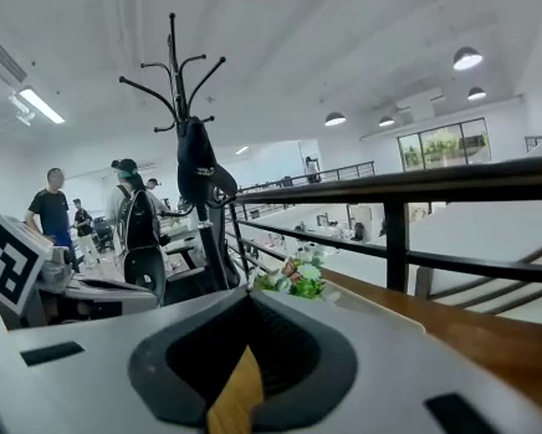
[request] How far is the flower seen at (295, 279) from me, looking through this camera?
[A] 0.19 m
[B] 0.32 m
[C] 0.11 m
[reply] B
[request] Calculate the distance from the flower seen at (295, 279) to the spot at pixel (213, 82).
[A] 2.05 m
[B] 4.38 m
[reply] B
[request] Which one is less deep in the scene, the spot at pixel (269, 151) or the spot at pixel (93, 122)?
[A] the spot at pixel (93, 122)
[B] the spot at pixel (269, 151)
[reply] A
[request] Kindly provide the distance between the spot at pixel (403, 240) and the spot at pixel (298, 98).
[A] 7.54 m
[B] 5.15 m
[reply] B
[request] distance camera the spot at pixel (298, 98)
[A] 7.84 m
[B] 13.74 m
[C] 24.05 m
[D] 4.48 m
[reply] D
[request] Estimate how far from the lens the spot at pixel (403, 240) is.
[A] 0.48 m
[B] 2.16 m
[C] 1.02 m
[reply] A
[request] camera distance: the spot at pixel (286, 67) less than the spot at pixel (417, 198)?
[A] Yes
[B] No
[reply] B
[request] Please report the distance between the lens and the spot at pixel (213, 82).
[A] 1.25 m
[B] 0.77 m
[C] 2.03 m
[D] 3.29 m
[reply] D
